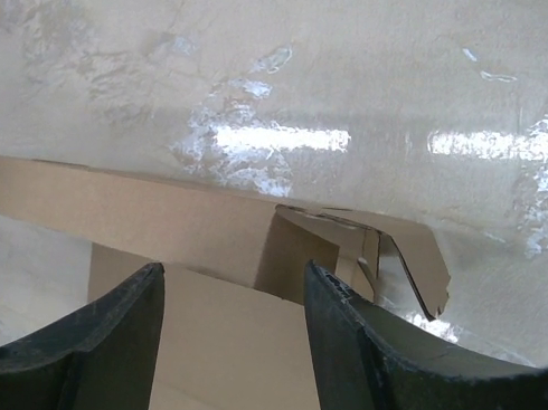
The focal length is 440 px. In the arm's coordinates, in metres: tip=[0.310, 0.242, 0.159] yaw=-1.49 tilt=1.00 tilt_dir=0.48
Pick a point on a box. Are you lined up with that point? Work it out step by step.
Box: at (235, 385)
Going straight down, the gripper lands at: (233, 271)
Gap right in the image: about -0.084 m
Gap up in the image: about -0.101 m
Image right, in the arm's axes = (cos(yaw), sin(yaw)) = (cos(-1.49), sin(-1.49)) = (0.081, -0.997)
Image up, in the arm's axes = (-sin(yaw), cos(yaw)) = (0.997, 0.081)
Move = gap right * image right + gap up * image up = -0.084 * (0.081, -0.997) + (-0.101) * (0.997, 0.081) = (-0.108, 0.076) m
New position = tip + move = (0.310, 0.242) + (-0.108, 0.076) = (0.202, 0.318) m
Distance to move = sqrt((-0.108)^2 + 0.076^2) = 0.132 m
Lined up (within 0.02 m)? 0.132 >= 0.02, so no
